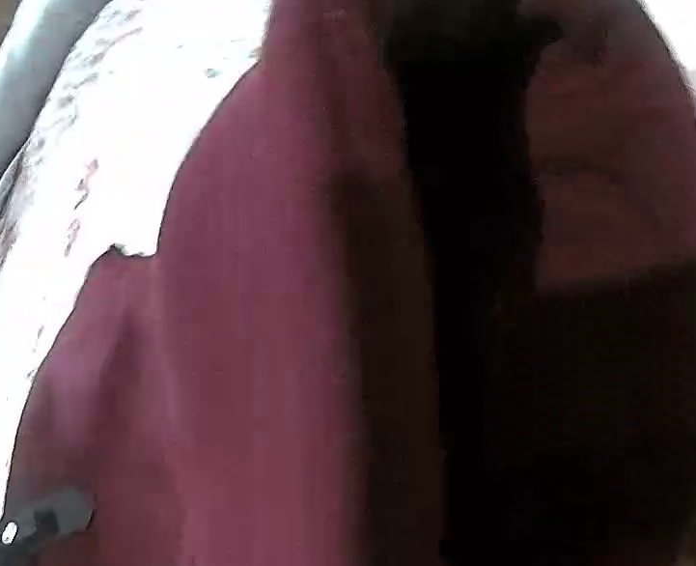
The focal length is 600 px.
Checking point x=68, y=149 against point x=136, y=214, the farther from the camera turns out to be point x=68, y=149.
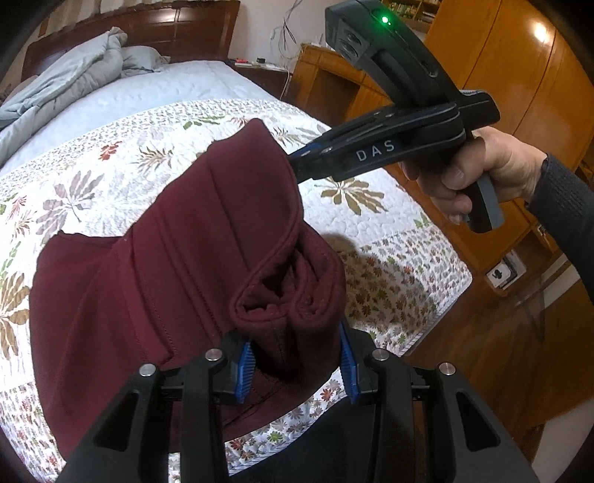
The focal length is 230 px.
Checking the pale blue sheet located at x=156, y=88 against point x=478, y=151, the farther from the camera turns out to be the pale blue sheet located at x=156, y=88.
